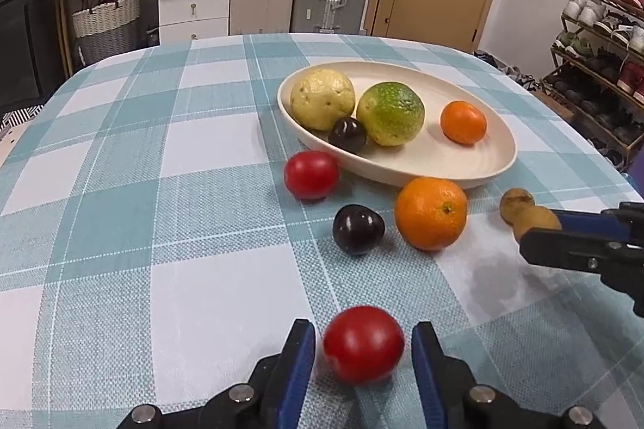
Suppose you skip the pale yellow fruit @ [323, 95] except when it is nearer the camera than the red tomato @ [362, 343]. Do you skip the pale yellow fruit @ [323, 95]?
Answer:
Yes.
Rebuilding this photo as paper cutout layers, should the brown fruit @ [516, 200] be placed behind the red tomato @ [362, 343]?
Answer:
Yes.
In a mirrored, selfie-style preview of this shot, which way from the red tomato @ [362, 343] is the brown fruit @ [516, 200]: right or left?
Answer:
Left.
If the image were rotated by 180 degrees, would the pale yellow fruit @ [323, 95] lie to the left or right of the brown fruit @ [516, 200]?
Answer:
Right.
